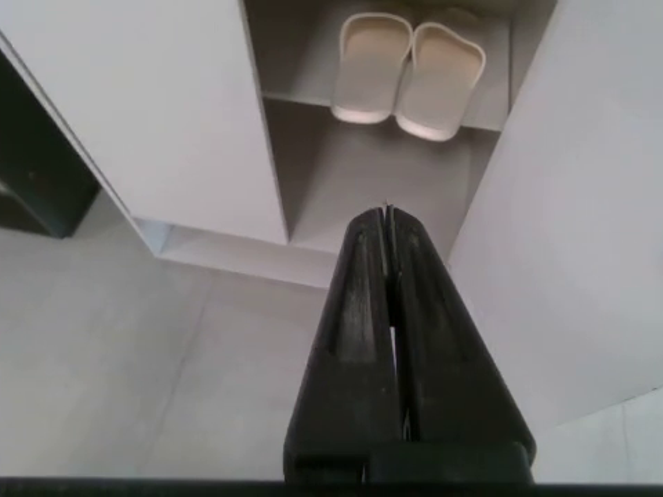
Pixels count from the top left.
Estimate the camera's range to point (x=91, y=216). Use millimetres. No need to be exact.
937 mm
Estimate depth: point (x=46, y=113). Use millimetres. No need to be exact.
818 mm
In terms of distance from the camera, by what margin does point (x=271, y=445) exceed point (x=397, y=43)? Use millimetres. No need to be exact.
186 mm
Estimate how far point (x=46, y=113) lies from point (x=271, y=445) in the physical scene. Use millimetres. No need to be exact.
702 mm
